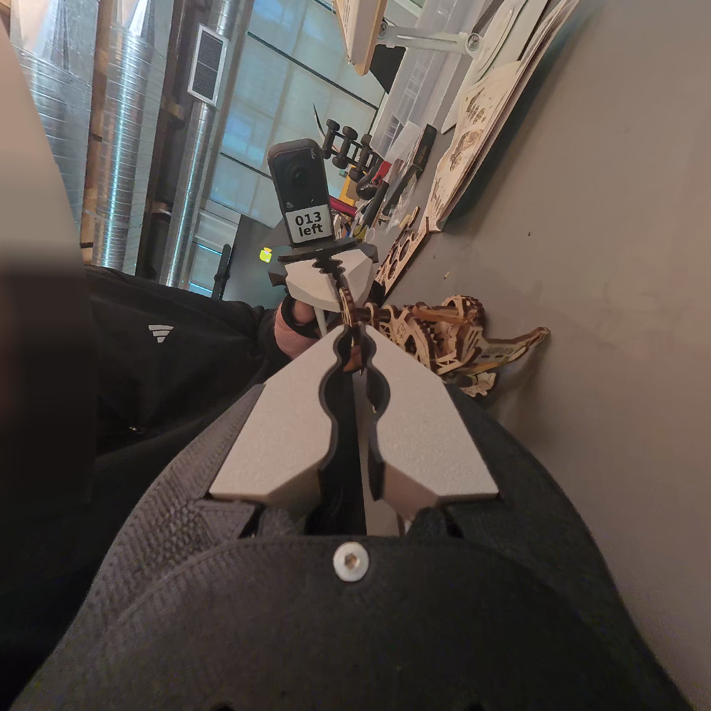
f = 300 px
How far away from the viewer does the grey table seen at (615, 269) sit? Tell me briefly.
Its depth is about 12.3 cm.
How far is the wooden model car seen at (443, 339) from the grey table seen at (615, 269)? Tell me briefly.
7.4 cm or so.
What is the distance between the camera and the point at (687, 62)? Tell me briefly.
It's roughly 12.6 cm from the lens.
